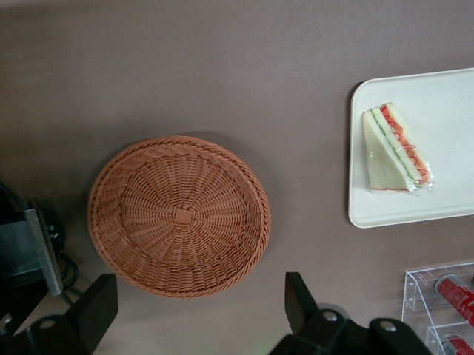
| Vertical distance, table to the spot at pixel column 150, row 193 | 0.015 metres |
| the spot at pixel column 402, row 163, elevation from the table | 0.064 metres |
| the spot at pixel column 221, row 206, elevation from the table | 0.016 metres |
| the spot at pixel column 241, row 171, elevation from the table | 0.060 metres |
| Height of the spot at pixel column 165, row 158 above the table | 0.016 metres |
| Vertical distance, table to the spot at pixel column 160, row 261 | 0.015 metres |
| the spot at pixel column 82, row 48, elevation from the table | 0.000 metres |
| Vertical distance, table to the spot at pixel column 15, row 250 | 0.062 metres |
